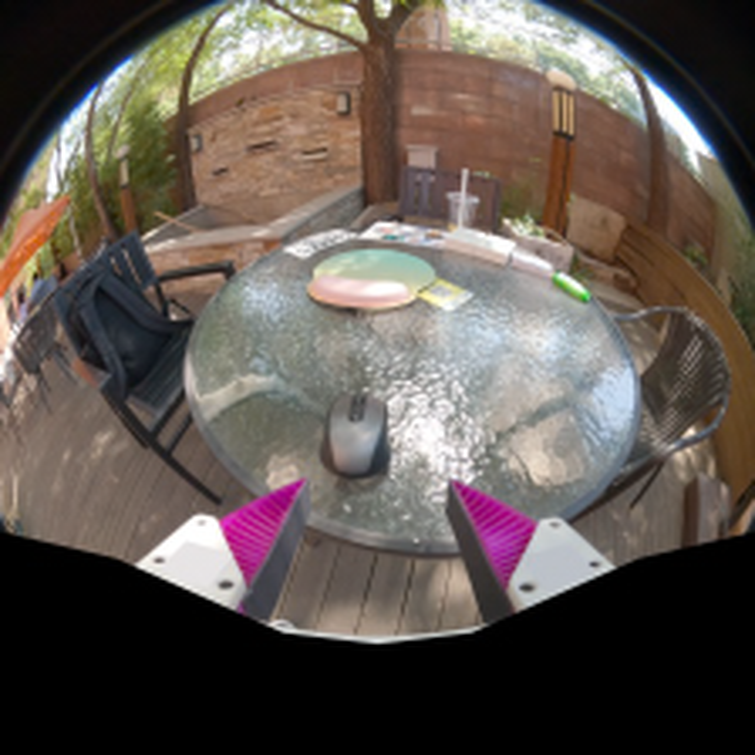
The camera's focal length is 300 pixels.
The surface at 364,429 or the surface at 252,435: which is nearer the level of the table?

The surface at 252,435

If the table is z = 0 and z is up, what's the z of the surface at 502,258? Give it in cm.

Approximately 1.7 cm

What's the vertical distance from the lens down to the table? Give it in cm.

Approximately 24.1 cm

